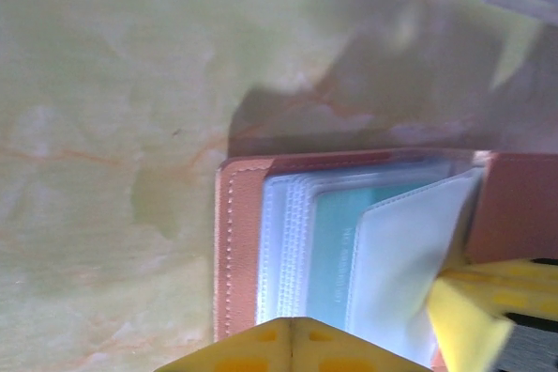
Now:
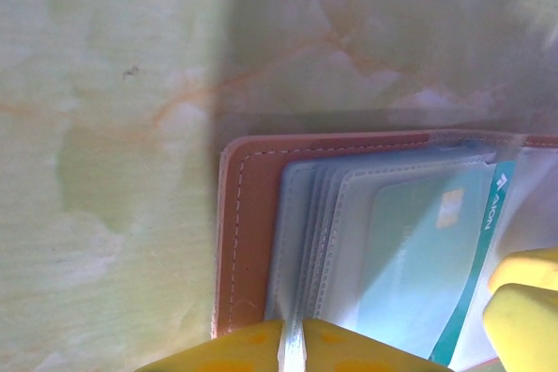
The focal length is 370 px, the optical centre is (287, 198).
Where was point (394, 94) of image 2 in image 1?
[370, 130]
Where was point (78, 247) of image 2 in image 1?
[143, 248]
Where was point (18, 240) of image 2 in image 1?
[107, 243]
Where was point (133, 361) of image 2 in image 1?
[180, 333]
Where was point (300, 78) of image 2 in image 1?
[293, 126]
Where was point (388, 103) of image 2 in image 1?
[366, 138]
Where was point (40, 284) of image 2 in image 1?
[120, 273]
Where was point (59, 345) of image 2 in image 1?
[130, 317]
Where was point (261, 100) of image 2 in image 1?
[265, 143]
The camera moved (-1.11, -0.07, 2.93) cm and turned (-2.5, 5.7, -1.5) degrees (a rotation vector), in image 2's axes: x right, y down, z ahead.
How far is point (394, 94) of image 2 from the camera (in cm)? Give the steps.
In image 1: (370, 130)
Lens distortion: small
Corrected for the turn = (370, 130) rotated by (2.5, -5.7, 1.5) degrees = (335, 116)
Parallax in x = 335 - 394 = -59 px
Pixels from centre = 335 - 287 = 48 px
Depth = (focal length * move right - pixels from centre * move ahead) / parallax = (370 * (-1.11) - 48 * 2.93) / (-59) = (-410.7 - 140.64) / (-59) = -551.34 / (-59) = 9.3 cm
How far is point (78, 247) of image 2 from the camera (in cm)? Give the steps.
In image 1: (143, 248)
Lens distortion: small
Corrected for the turn = (143, 248) rotated by (2.5, -5.7, 1.5) degrees = (98, 229)
Parallax in x = 98 - 78 = 20 px
Pixels from centre = 98 - 287 = -189 px
Depth = (focal length * move right - pixels from centre * move ahead) / parallax = (370 * (-1.11) - (-189) * 2.93) / 20 = (-410.7 - (-553.77)) / 20 = 143.07 / 20 = 7.2 cm
